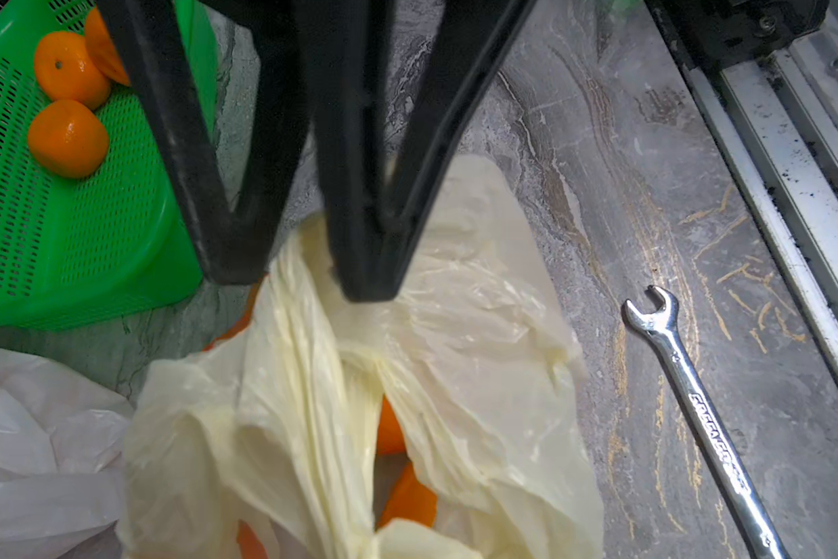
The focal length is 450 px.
Does the orange @ (x=67, y=72) measure less than 25 millimetres from side to side? Reply YES or NO.
NO
What is the depth value of the orange @ (x=67, y=72) in millimeters? Number only.
495
